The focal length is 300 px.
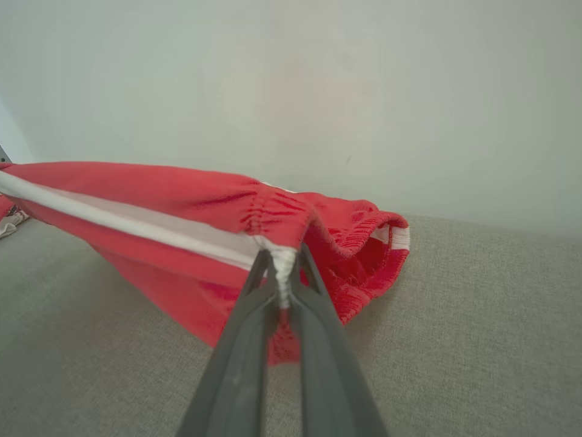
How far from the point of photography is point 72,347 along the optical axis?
9.03 inches

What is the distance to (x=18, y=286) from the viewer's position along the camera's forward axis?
312mm

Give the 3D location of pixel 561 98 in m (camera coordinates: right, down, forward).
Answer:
(0.298, -0.133, 0.323)

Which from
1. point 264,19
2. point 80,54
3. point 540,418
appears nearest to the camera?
point 540,418

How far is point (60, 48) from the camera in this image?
0.687m

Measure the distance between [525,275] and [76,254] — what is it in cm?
45.3

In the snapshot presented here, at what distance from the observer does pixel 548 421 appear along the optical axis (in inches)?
5.52

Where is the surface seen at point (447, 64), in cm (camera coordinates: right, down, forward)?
(18.7, -18.3, 36.2)

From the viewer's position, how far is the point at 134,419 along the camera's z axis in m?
0.175

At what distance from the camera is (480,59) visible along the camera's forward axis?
0.344m

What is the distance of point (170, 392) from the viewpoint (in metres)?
0.186

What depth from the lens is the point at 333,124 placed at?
0.467 meters

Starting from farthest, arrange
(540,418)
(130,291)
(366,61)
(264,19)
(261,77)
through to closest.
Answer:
(261,77), (264,19), (366,61), (130,291), (540,418)

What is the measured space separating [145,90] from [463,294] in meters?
0.667

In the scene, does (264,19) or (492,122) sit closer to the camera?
(492,122)

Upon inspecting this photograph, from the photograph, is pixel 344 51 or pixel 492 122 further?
pixel 344 51

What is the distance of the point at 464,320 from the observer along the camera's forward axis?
0.652 ft

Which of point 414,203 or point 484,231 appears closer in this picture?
point 484,231

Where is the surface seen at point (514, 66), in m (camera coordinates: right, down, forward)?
(0.248, -0.169, 0.331)

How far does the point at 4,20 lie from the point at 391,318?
3.591 feet

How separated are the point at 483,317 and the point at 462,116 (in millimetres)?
279

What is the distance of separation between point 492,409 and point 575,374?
0.058 m

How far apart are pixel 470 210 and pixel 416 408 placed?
35.4 cm
